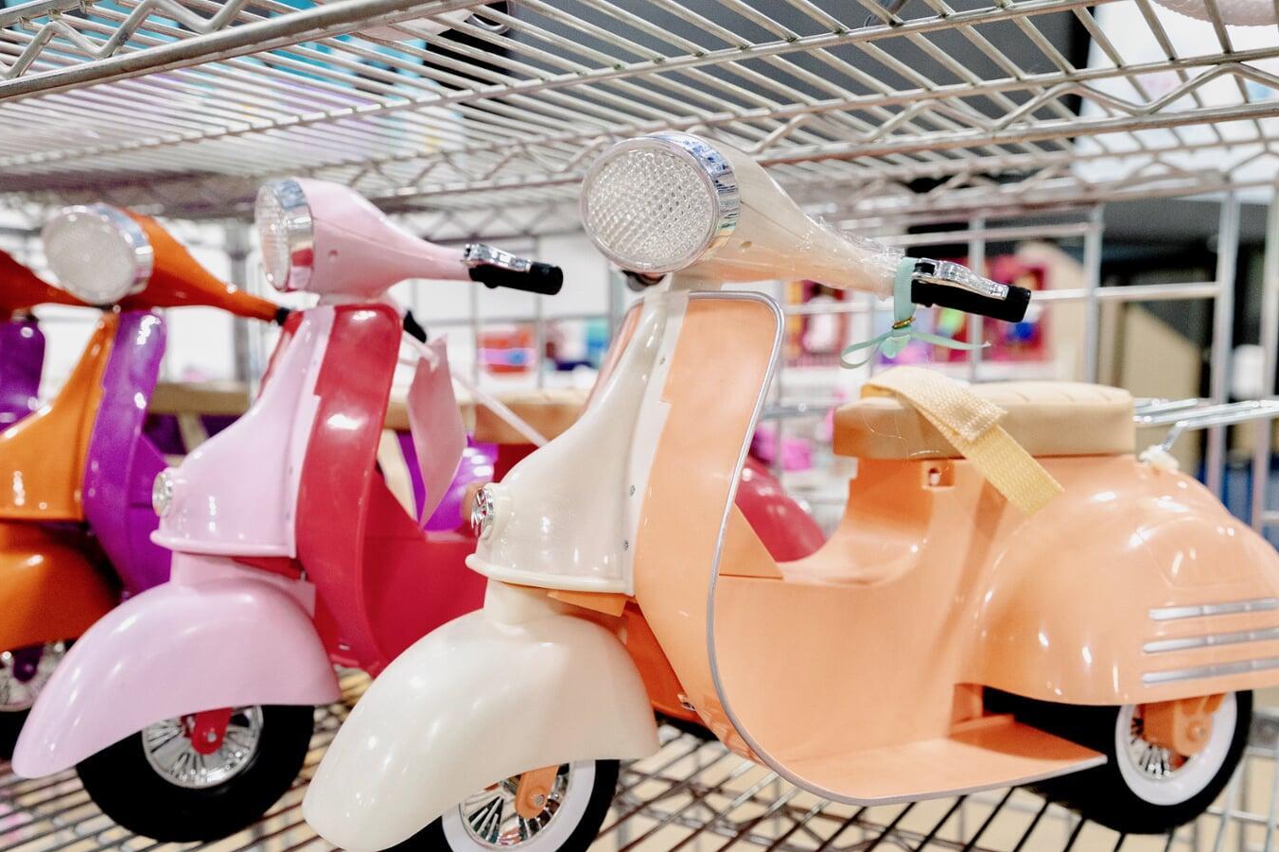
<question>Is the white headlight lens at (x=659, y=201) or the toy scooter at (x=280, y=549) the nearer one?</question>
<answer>white headlight lens</answer>
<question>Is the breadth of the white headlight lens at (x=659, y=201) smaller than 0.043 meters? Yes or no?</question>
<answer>no</answer>
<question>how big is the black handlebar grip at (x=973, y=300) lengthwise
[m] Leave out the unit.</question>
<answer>0.047</answer>
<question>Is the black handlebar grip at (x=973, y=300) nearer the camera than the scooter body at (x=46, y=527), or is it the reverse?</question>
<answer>black handlebar grip</answer>
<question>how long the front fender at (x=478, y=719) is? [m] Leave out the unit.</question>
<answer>0.142</answer>
